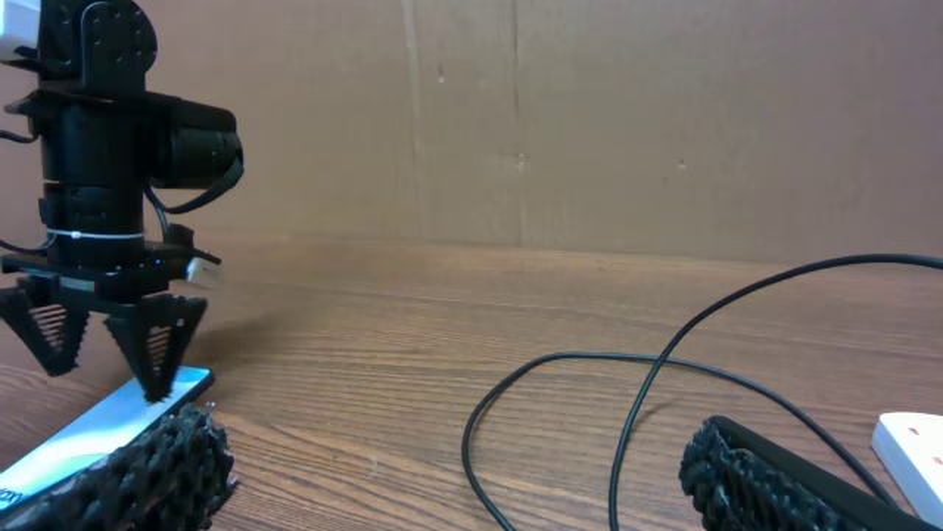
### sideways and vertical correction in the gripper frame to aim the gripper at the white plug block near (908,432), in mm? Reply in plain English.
The alignment correction needed for the white plug block near (908,432) in the gripper frame is 265 mm right and 141 mm down.

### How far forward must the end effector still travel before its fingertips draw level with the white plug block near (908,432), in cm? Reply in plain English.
The axial distance from the jaws to the white plug block near (908,432) is 14.8 cm.

